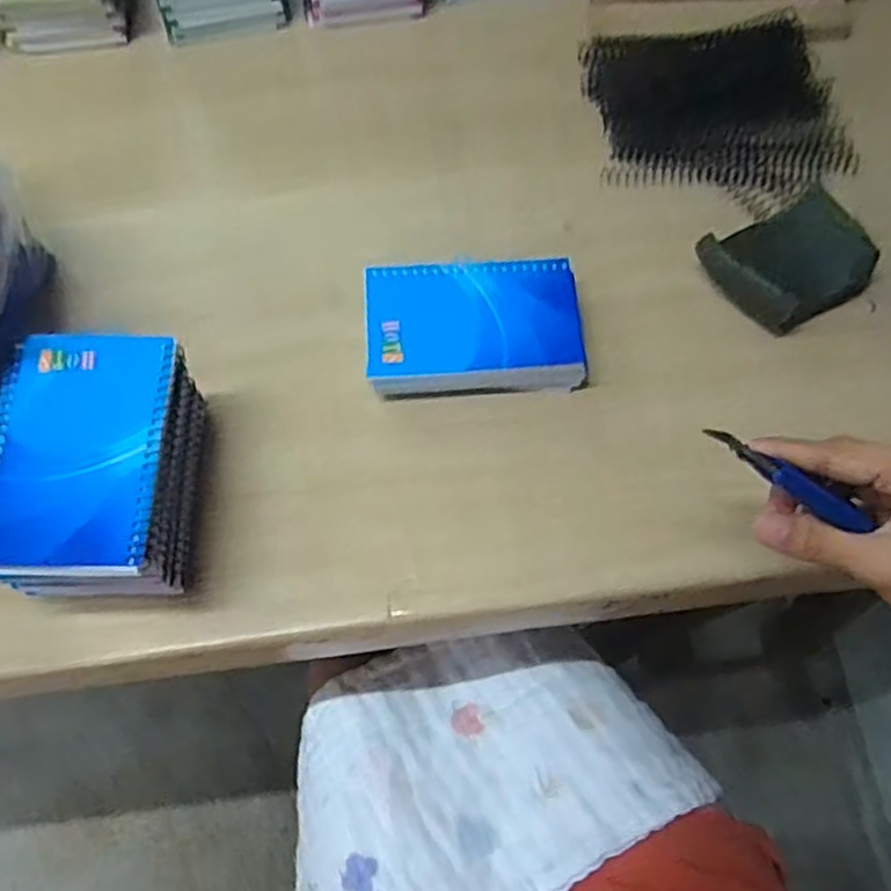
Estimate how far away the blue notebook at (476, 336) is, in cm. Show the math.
Endpoints: (365, 333), (582, 323)
Actual span ≈ 13.6 cm
Span in the image = √((582 − 365)² + (333 − 323)²) = 217 px
Focal length ≈ 760 px
Depth = focal length × actual span ÷ span in the image = 760 × 13.6 ÷ 217 = 47.6 cm
